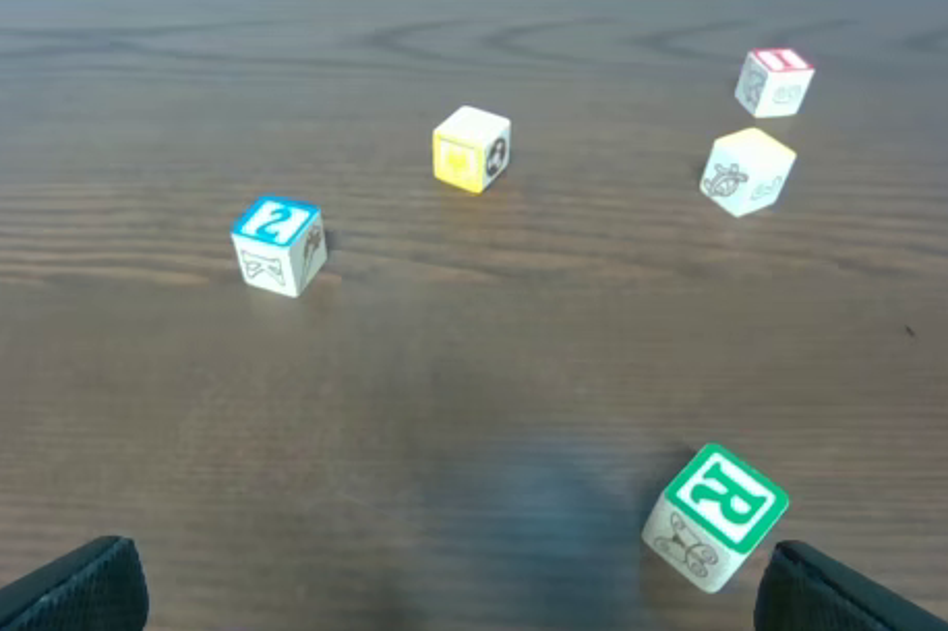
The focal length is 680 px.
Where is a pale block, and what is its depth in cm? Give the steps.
Pixel: (278, 232)
Edges: (233, 237), (326, 255)
Size in pixels = √((326 - 233)² + (255 - 237)²) = 95 px
Real size ≈ 4.3 cm
Depth = focal length × real size / size in pixels = 680 × 4.3 / 95 = 30.8 cm
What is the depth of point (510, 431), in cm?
25.9
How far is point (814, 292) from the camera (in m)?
0.312
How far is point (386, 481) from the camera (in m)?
0.244
